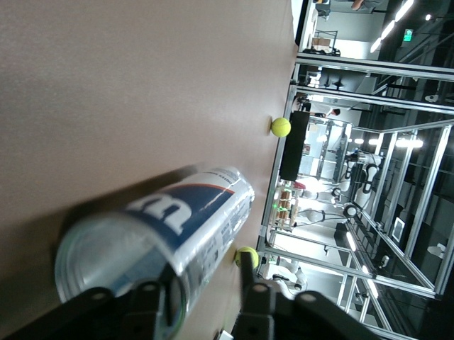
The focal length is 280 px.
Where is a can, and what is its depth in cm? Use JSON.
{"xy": [181, 228], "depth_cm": 15.7}
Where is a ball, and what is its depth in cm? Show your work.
Pixel: (281, 127)
Opposite edges: (280, 117), (280, 137)
Apparent size = 137 − 117 = 20 px
Physical size ≈ 6.6 cm
Depth = focal length × physical size / apparent size = 280 × 6.6 / 20 = 92.4 cm
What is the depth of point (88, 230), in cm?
14.4
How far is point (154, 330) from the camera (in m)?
0.09
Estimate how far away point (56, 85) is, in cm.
12.2
